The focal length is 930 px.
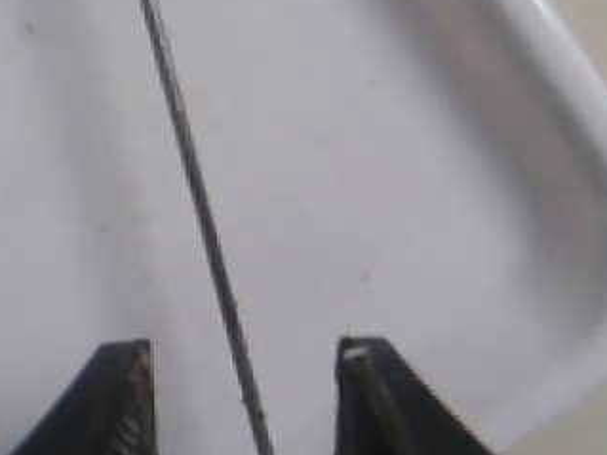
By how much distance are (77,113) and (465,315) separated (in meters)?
0.07

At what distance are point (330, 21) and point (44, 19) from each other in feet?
0.14

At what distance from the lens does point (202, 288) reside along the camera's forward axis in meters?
0.15

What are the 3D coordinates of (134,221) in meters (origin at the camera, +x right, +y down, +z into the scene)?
(-0.027, -0.001, 0.148)

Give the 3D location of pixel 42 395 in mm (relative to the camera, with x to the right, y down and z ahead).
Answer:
(-43, 27, 154)

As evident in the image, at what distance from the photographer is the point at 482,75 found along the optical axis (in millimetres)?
148

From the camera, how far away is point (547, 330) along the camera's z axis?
16.1 cm

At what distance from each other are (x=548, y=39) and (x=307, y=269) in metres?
0.05

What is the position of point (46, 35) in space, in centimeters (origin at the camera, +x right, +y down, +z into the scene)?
(-3.9, -2.9, 13.8)

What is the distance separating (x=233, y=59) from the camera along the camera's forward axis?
14.3 cm

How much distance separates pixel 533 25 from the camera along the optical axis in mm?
146

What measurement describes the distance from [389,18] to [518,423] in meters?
0.07

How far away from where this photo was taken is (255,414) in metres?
0.16

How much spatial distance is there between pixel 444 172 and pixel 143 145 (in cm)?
4.8

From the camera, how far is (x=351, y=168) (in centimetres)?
15.0

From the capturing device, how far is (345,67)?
146mm

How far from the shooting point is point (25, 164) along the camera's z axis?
14.3 cm

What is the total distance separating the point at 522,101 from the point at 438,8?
0.066 ft
